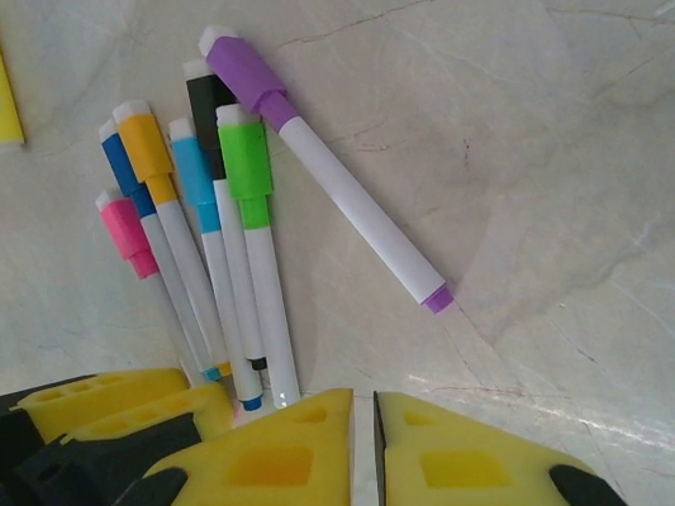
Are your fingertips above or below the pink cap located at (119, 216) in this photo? Below.
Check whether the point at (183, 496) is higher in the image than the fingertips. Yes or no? No.
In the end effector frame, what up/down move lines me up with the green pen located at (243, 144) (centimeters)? up: 2.6
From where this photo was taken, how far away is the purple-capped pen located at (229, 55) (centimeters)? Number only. 15.3
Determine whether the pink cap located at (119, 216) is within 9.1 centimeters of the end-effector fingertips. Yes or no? No.
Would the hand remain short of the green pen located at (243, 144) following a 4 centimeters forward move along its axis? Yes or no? Yes.
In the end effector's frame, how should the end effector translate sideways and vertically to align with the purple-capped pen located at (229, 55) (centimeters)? left: 4.1; up: 5.3
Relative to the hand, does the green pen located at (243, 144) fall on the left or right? left
